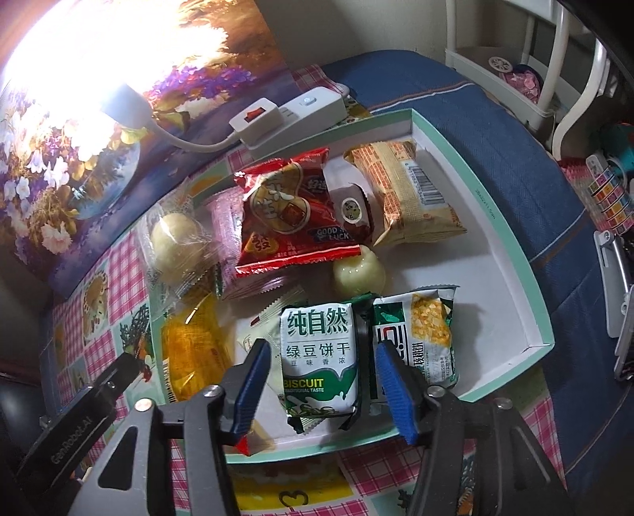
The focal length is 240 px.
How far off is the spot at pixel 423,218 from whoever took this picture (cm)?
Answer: Roughly 14.2 centimetres from the viewpoint.
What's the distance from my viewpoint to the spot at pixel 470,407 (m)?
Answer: Its depth is about 0.065 metres.
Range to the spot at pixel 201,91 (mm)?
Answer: Around 186 millimetres.
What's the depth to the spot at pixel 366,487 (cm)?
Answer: Depth: 13.2 centimetres.
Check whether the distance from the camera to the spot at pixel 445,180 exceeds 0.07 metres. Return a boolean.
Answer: True
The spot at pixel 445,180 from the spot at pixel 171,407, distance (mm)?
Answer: roughly 238 millimetres
